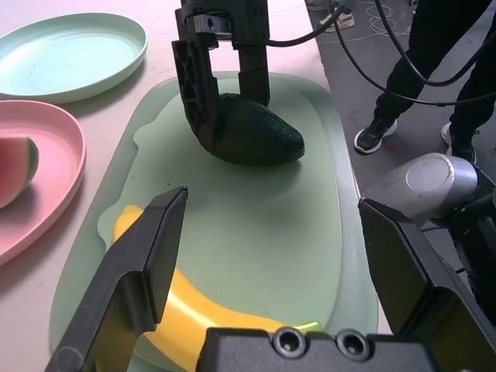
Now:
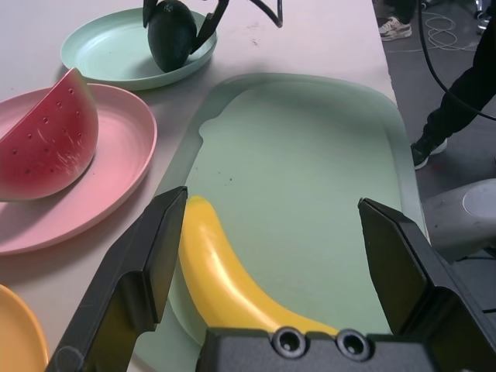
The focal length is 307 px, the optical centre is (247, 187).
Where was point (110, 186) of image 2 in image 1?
[40, 206]
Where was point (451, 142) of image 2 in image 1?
[400, 123]
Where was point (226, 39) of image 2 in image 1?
[158, 42]
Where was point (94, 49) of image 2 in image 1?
[16, 63]
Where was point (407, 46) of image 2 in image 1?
[350, 35]
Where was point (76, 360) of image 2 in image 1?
on the gripper
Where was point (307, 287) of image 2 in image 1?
[249, 283]
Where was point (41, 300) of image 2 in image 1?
out of view
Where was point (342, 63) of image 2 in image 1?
[275, 57]
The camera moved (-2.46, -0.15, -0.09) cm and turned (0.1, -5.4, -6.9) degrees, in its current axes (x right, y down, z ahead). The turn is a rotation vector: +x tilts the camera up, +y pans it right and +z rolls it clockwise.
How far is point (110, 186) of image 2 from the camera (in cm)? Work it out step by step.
Match in image 1: (40, 206)
Lens distortion: small
Corrected for the turn = (40, 206) rotated by (-0.1, 5.4, 6.9) degrees = (79, 184)
Parallax in x = 79 - 110 = -31 px
Pixels from centre = 79 - 247 = -168 px
Depth = (focal length * move right - pixels from centre * move ahead) / parallax = (307 * (-2.46) - (-168) * (-0.09)) / (-31) = (-755.22 - 15.12) / (-31) = -770.34 / (-31) = 24.8 cm
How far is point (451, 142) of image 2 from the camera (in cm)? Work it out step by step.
Match in image 1: (400, 123)
Lens distortion: small
Corrected for the turn = (400, 123) rotated by (-0.1, 5.4, 6.9) degrees = (445, 142)
Parallax in x = 445 - 451 = -6 px, too small to triangulate
Depth ~ 131.5 cm
